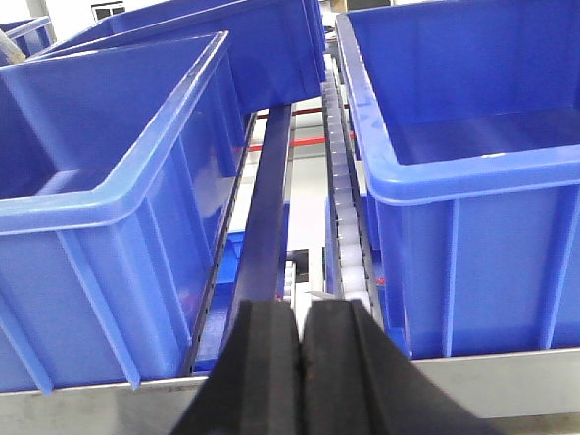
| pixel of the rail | column 534, row 384 |
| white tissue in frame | Nope. |
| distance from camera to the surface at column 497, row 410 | 36.5 cm. |
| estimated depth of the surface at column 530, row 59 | 64.0 cm. |
